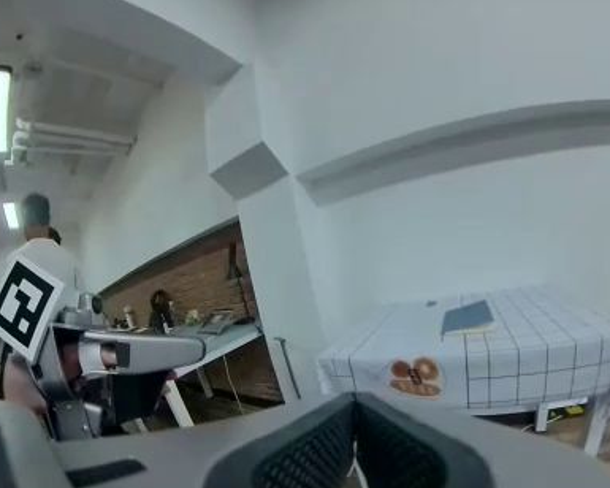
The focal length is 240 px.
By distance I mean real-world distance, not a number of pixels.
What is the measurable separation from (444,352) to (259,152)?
1065 millimetres

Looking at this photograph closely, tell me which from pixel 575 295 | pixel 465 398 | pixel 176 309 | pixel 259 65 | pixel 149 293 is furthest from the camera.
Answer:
pixel 149 293

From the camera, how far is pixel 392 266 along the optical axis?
1061mm

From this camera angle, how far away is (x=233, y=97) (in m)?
1.153

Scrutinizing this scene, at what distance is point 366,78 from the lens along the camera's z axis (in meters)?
0.935

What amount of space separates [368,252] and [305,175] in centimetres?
48.9

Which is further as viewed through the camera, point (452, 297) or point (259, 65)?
point (259, 65)

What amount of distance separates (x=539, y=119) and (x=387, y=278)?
100.1 centimetres

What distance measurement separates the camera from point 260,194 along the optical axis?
1.256m

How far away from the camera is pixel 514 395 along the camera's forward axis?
1.109 feet

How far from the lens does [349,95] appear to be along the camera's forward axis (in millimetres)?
984

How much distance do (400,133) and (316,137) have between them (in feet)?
1.277

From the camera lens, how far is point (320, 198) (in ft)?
4.161

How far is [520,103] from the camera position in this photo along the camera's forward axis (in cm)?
59.7

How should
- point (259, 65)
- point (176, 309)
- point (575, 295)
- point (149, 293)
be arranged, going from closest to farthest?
point (575, 295), point (259, 65), point (176, 309), point (149, 293)

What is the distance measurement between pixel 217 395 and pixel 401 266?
207.5cm

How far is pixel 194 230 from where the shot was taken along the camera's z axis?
172.8 centimetres

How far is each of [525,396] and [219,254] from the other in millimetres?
1834

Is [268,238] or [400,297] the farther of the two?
[268,238]

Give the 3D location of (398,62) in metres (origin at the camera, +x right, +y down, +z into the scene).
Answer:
(0.355, -0.789, 0.854)

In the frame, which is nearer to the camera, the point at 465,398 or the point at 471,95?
the point at 465,398

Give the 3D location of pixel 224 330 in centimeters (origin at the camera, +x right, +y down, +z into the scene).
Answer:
(-50.4, 50.9, 140.1)

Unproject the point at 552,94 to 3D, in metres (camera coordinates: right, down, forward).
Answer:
(0.851, -0.599, 0.520)
